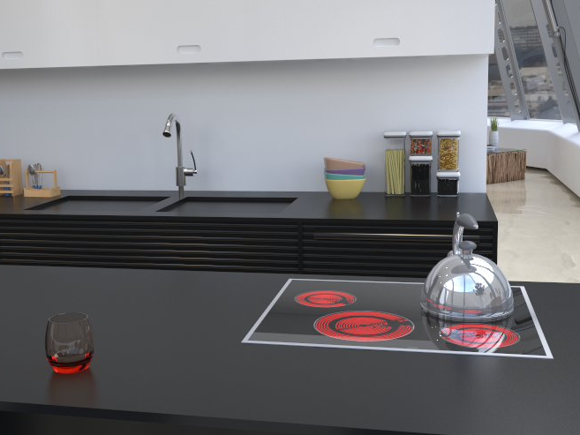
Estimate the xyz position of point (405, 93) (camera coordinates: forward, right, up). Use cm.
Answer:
(389, 57, 62)

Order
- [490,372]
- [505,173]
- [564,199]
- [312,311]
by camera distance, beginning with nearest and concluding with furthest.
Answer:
[490,372]
[312,311]
[564,199]
[505,173]

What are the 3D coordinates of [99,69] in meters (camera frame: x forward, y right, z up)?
(4.17, -1.03, 0.80)

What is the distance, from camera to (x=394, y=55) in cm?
354

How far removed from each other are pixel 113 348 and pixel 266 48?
7.40ft

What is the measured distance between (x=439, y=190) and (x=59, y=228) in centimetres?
178

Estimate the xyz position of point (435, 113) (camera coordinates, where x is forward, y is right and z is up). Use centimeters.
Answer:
(388, 72, 51)

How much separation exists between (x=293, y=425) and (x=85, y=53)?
2.94 m

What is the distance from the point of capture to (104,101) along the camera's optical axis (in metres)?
4.19

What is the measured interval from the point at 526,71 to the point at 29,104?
32.7ft

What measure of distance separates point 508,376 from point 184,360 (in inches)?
24.9

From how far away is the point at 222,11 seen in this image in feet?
12.0

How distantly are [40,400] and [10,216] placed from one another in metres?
2.28

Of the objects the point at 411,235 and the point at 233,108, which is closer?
the point at 411,235

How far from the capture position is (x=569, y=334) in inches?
68.2

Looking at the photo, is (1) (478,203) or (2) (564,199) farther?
(2) (564,199)

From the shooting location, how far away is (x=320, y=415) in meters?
1.33

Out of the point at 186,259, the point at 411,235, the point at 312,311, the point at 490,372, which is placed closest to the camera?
the point at 490,372

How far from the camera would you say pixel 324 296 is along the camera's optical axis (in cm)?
206

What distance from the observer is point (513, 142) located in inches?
496

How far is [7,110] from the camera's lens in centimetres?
431

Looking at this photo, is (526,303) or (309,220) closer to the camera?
(526,303)

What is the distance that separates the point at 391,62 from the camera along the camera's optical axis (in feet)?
12.7
